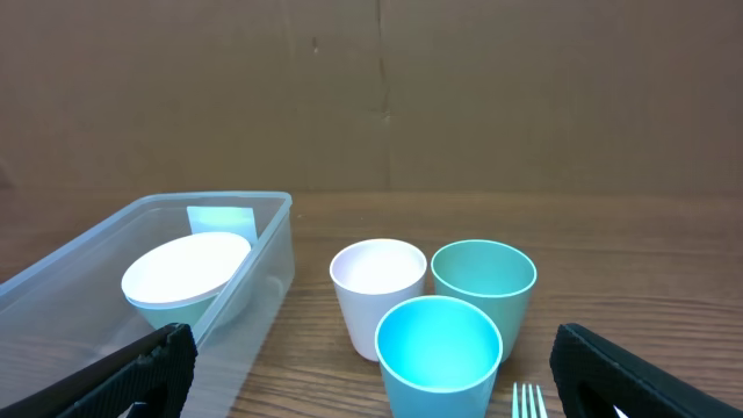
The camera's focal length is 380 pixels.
| the container at (71, 319) lateral offset from jaws (meters; use signs: + is right) | -0.26 |
| forward distance from the fingertips along the approach axis to the container at (71, 319) (meters) | 0.18 |
